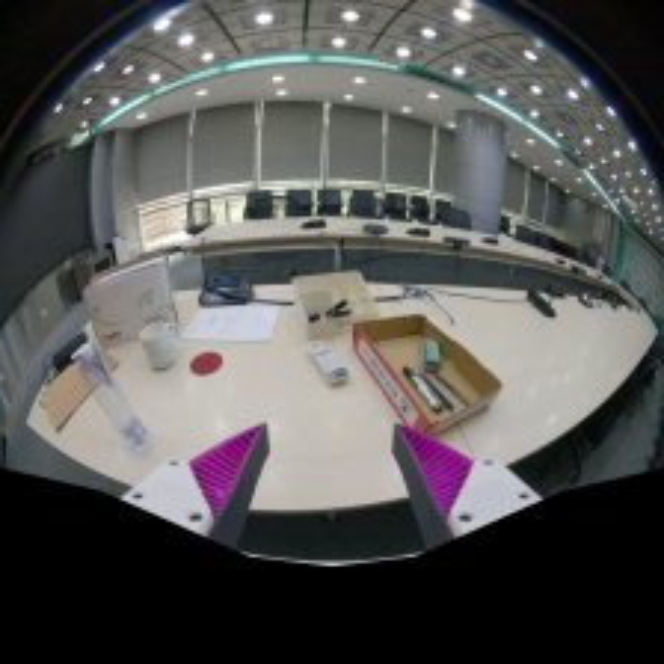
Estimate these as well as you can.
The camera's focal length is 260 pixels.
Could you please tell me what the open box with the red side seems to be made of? It seems to be made of cardboard.
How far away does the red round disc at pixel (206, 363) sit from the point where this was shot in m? Approx. 0.61 m.
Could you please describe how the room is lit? The room is brightly lit by many small ceiling lights.
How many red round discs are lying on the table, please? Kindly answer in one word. One
